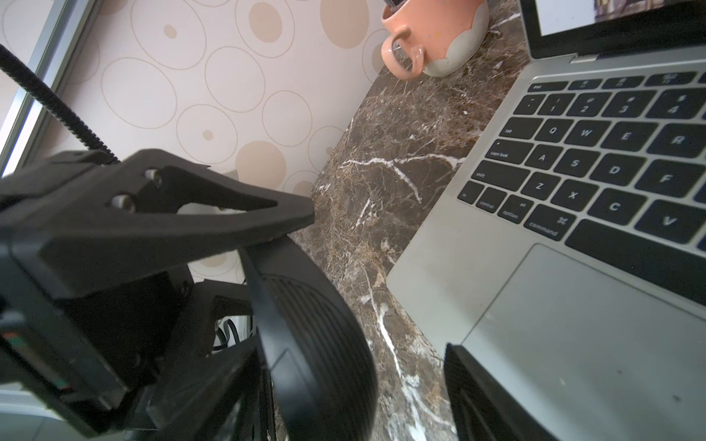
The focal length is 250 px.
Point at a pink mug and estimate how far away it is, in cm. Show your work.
Position in the image: (439, 29)
Opposite edges: (386, 40), (483, 40)
Apparent span = 483 - 386 = 97 px
Physical span ≈ 10.7 cm
Distance from the camera = focal length * physical span / apparent span = 250 * 10.7 / 97 = 27.6 cm
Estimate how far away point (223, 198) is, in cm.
10.8
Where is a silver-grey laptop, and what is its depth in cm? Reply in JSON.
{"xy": [550, 268], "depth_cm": 13.6}
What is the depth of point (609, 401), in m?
0.10
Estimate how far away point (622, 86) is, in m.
0.14
